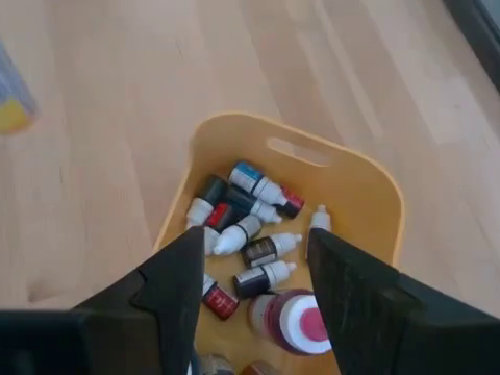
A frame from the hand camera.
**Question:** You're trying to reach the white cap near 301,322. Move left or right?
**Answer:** Right.

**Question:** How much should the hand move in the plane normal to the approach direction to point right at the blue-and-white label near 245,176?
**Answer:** Right by 0.5 centimetres, then down by 2.8 centimetres.

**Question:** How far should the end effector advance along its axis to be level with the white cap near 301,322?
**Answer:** 4.0 centimetres.

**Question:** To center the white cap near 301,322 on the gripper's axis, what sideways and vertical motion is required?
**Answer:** Right by 2.8 centimetres, then down by 6.9 centimetres.

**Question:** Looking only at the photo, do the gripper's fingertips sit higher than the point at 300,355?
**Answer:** Yep.

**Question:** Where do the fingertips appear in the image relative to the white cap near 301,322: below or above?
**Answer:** Above.

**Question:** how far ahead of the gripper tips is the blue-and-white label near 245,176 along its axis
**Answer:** 15.1 centimetres.

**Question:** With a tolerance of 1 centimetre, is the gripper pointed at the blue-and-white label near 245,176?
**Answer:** Nope.

